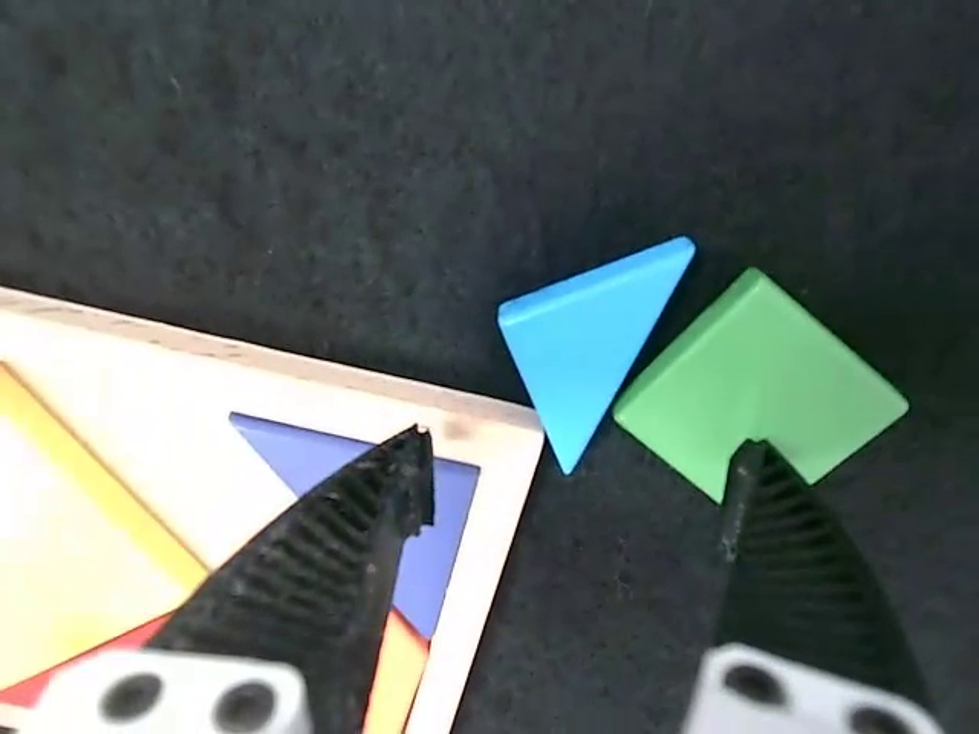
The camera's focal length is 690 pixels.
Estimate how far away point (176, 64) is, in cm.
11.3
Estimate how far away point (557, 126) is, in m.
0.11
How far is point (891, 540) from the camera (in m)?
0.15
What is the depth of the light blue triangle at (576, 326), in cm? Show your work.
Actual span ≈ 2.3 cm
Edges: (522, 296), (635, 360)
Apparent span = √((635 - 522)² + (360 - 296)²) = 130 px
Distance from the camera = focal length × actual span / apparent span = 690 × 2.3 / 130 = 12.2 cm
